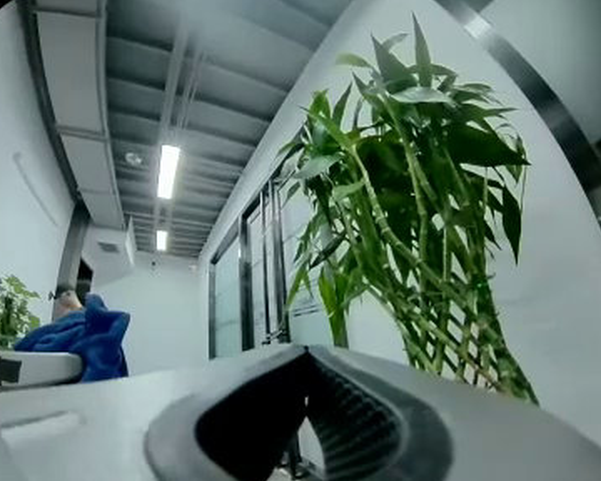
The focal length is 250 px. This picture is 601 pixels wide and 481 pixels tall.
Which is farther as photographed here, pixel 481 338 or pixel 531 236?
pixel 531 236

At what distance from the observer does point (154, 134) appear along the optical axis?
8.709ft

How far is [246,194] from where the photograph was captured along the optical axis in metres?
3.166

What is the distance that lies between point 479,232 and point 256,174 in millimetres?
2719

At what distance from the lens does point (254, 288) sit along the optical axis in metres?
2.706

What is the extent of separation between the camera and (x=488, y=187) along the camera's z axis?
0.568m

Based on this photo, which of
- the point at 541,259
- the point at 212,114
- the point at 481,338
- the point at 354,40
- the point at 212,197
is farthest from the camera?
the point at 212,197

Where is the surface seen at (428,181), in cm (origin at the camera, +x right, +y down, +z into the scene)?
(25.4, -11.6, 45.6)

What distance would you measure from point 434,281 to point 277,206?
201.0 cm

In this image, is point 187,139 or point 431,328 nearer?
point 431,328

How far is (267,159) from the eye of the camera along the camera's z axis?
260.6 centimetres

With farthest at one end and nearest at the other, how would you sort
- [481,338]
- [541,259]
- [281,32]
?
[281,32] > [541,259] > [481,338]

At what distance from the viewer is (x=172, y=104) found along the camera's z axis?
225.3 cm

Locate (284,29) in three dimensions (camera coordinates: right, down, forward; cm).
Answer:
(-15.1, -180.6, 174.3)

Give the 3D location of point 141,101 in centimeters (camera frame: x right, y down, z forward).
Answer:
(-172.4, -146.1, 221.0)

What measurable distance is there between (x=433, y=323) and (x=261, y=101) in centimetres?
271.0

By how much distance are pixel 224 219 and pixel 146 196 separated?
56.13 inches

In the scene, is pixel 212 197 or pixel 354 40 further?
pixel 212 197

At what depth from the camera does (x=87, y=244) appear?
13.100ft

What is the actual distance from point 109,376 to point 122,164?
387.2 cm

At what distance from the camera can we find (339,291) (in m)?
0.671

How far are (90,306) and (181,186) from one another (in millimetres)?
3964

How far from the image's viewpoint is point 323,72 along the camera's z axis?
1.776 m
